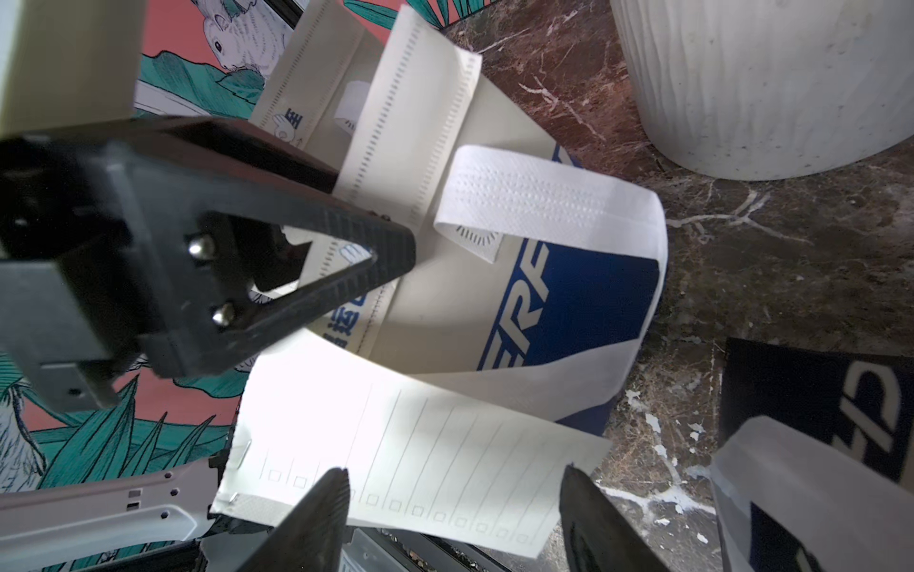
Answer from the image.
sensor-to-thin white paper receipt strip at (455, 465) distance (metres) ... 0.134
